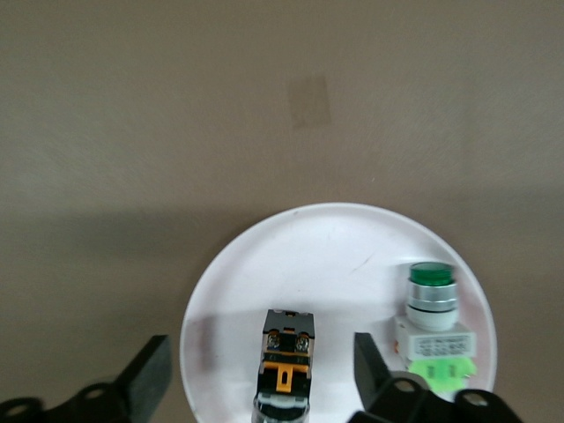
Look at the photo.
I want to know how far the spot at pixel (150, 75) is from the camera. Tell me briefly. 207 mm, roughly.
Can you see the orange switch? yep
Determine the distance from the spot at pixel (264, 249) to the spot at pixel (93, 365). Answer in a sentence. It's about 141 mm.
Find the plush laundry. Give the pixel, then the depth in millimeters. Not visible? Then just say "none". none
